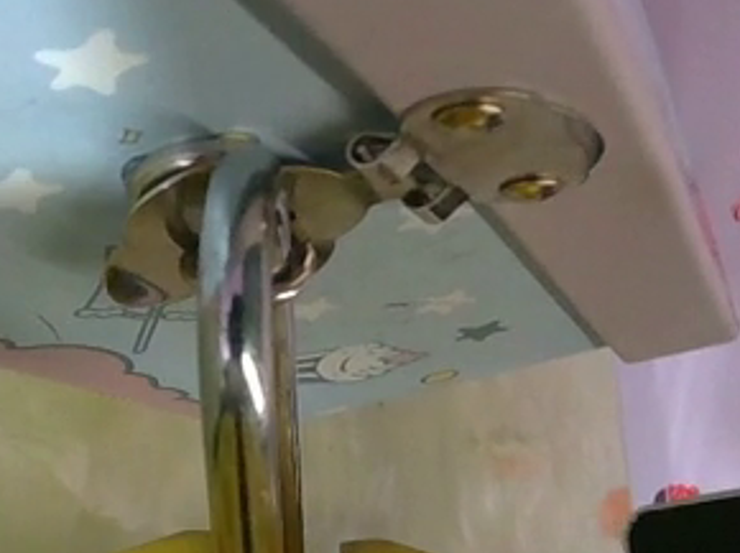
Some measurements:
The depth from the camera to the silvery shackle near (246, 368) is 3.0 inches.
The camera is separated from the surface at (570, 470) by 17.5 inches.
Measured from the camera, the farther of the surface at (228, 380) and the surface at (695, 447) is the surface at (695, 447).
